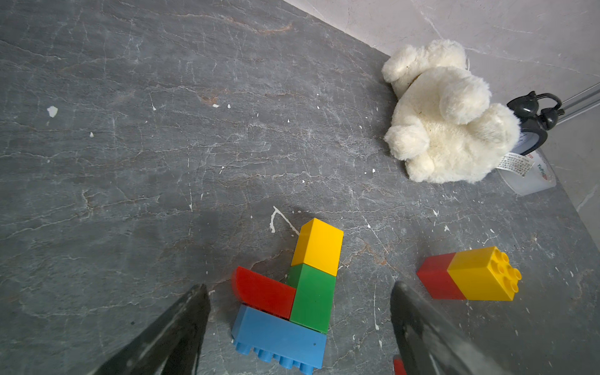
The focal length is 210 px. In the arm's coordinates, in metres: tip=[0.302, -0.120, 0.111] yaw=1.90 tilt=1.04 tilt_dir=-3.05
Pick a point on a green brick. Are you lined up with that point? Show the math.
Green brick: at (313, 283)
Spot straight below the gripper: (264, 301)
Offset right in the image ~ 0.039 m
Offset up in the image ~ 0.013 m
Image right, in the arm's axes = (cos(yaw), sin(yaw)) = (cos(1.90), sin(1.90)) = (-0.323, 0.946)
Image up, in the arm's axes = (-sin(yaw), cos(yaw)) = (-0.946, -0.323)
Move = offset right * image right + offset up * image up = 0.039 * (-0.323, 0.946) + 0.013 * (-0.946, -0.323) = (-0.025, 0.033) m
Target = tip + move = (0.302, -0.120) + (-0.025, 0.033) = (0.277, -0.087) m
Distance to move = sqrt((-0.025)**2 + 0.033**2) = 0.041 m
Lined up (within 0.02 m)? 0.041 >= 0.02, so no
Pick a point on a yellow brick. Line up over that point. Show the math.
Yellow brick: at (317, 252)
Spot straight below the gripper: (264, 301)
Offset right in the image ~ 0.043 m
Offset up in the image ~ 0.035 m
Image right, in the arm's axes = (cos(yaw), sin(yaw)) = (cos(1.90), sin(1.90)) = (-0.323, 0.946)
Image up, in the arm's axes = (-sin(yaw), cos(yaw)) = (-0.946, -0.323)
Move = offset right * image right + offset up * image up = 0.043 * (-0.323, 0.946) + 0.035 * (-0.946, -0.323) = (-0.047, 0.029) m
Target = tip + move = (0.302, -0.120) + (-0.047, 0.029) = (0.255, -0.091) m
Distance to move = sqrt((-0.047)**2 + 0.029**2) = 0.055 m
Lined up to begin with (within 0.02 m)? 0.055 >= 0.02, so no
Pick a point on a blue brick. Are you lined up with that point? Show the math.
Blue brick: at (284, 341)
Spot straight below the gripper: (264, 301)
Offset right in the image ~ 0.017 m
Offset up in the image ~ -0.022 m
Image right, in the arm's axes = (cos(yaw), sin(yaw)) = (cos(1.90), sin(1.90)) = (-0.323, 0.946)
Image up, in the arm's axes = (-sin(yaw), cos(yaw)) = (-0.946, -0.323)
Move = offset right * image right + offset up * image up = 0.017 * (-0.323, 0.946) + (-0.022) * (-0.946, -0.323) = (0.015, 0.023) m
Target = tip + move = (0.302, -0.120) + (0.015, 0.023) = (0.317, -0.097) m
Distance to move = sqrt(0.015**2 + 0.023**2) = 0.027 m
Lined up (within 0.02 m)? 0.027 >= 0.02, so no
